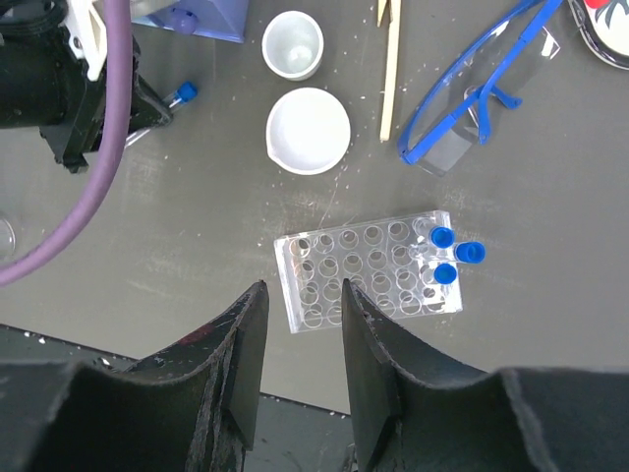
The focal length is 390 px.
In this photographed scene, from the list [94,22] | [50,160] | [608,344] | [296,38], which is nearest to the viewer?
[94,22]

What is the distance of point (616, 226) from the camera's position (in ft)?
0.979

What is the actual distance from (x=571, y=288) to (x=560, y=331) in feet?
0.121

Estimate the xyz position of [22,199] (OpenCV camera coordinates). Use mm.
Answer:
(-275, -38, 358)

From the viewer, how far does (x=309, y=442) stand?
34.8 cm

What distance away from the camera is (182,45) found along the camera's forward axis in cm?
32.3

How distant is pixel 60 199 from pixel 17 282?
9.6 centimetres

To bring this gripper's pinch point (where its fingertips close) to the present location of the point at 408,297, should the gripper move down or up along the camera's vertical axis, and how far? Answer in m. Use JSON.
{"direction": "down", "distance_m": 0.028}

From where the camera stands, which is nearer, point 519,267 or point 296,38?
point 296,38

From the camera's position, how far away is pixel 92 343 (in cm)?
36.6

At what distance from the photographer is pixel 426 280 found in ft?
1.032

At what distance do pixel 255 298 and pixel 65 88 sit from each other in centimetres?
18.3

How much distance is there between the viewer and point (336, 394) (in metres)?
0.343

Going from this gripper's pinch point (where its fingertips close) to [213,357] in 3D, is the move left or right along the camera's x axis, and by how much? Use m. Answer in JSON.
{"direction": "left", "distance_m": 0.017}

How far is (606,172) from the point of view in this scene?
295mm

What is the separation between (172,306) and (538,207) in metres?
0.323

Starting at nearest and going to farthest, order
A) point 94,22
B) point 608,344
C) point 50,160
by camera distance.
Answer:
point 94,22, point 608,344, point 50,160

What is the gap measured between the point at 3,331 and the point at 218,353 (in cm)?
41.6

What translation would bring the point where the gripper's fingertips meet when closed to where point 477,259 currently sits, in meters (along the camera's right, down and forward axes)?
(0.101, -0.008, 0.080)

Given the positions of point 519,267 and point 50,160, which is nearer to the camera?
point 519,267

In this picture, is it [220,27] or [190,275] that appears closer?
[220,27]

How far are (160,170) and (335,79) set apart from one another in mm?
170

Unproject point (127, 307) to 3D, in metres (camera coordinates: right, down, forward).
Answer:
(-0.175, 0.064, 0.357)

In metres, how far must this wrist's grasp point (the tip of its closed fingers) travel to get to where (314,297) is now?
0.187

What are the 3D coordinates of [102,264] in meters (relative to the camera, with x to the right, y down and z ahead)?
(-0.197, 0.023, 0.355)

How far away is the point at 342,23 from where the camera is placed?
0.305m

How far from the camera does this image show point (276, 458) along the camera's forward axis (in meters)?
0.353
